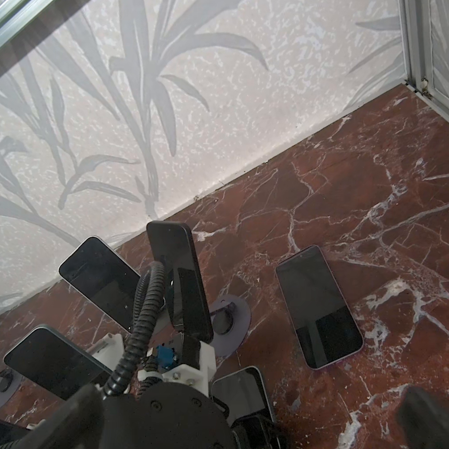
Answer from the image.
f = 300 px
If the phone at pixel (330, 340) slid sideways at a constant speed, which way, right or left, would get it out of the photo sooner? Right
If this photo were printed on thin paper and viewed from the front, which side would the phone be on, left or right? Right
